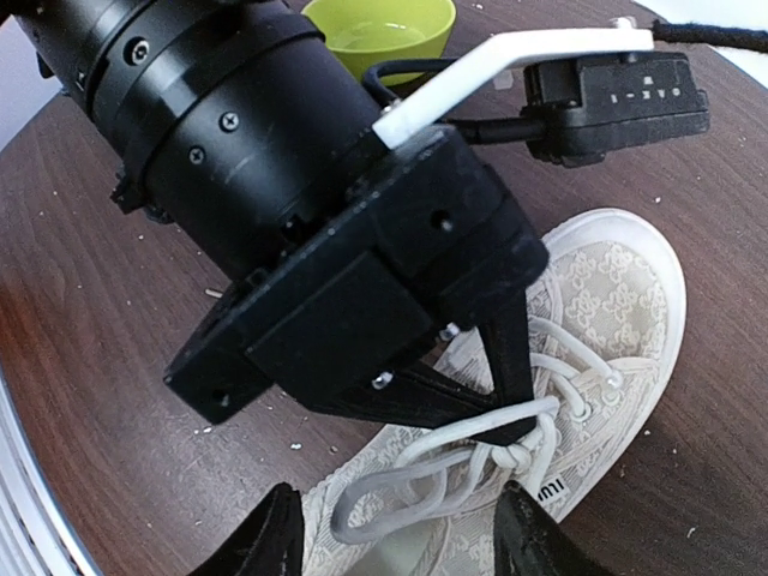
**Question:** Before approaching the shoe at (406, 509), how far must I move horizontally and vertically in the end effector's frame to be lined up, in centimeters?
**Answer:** Aligning the claw with the shoe at (406, 509) in the gripper's own frame takes 0.4 centimeters right and 2.8 centimeters down.

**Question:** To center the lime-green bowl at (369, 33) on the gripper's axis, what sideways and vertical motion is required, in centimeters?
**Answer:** The gripper should go 1.9 centimeters left and 15.9 centimeters up.

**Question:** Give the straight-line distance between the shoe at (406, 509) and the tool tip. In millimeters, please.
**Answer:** Approximately 34 millimeters.

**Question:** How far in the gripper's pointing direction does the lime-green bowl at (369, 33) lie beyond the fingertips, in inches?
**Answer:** The lime-green bowl at (369, 33): 11.0 inches.

